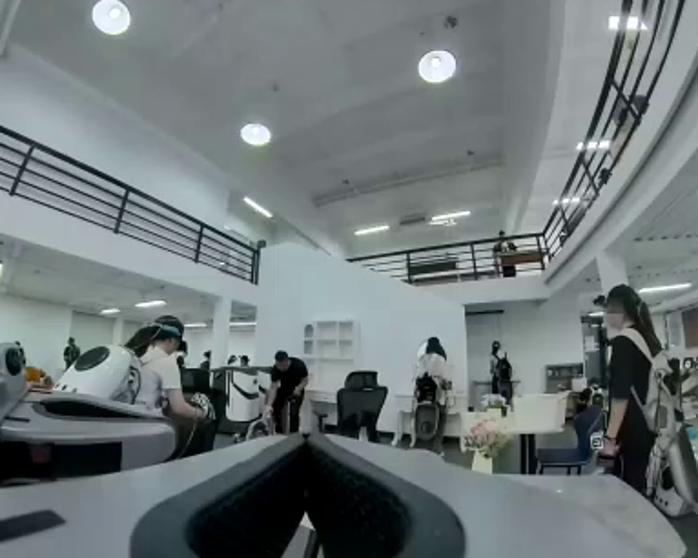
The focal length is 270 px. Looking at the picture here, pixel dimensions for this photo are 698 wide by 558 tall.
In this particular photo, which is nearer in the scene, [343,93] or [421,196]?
[343,93]

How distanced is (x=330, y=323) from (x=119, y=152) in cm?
482.2

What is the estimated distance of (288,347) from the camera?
493.6 cm

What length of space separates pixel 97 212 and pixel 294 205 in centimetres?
527.9

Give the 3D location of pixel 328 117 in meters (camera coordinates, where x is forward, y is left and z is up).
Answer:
(5.349, 0.347, 3.370)

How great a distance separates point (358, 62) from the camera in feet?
13.873

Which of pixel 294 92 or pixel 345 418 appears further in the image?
pixel 294 92

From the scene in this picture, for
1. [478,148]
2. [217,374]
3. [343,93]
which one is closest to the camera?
[217,374]

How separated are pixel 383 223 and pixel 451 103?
458.5 centimetres

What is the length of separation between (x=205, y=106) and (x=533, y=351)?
8860 millimetres

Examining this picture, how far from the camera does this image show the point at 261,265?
226.86 inches

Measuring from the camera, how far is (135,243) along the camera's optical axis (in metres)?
3.268

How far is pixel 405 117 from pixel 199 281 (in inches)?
206.85

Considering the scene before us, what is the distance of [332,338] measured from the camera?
15.407ft

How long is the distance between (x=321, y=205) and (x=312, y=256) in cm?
350.9

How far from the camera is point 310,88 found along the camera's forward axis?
4647 mm

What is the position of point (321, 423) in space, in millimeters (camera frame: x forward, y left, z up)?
(2526, 248, -1447)

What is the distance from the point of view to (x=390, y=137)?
6.002 m

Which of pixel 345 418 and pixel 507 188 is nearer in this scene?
pixel 345 418

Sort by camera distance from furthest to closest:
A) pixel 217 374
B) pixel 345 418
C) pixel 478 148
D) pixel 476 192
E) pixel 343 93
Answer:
pixel 476 192 → pixel 478 148 → pixel 343 93 → pixel 217 374 → pixel 345 418

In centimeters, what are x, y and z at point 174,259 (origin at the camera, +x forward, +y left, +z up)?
(386.4, 277.0, 34.4)

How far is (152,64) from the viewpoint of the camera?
3430 millimetres

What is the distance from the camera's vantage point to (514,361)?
596.4 centimetres
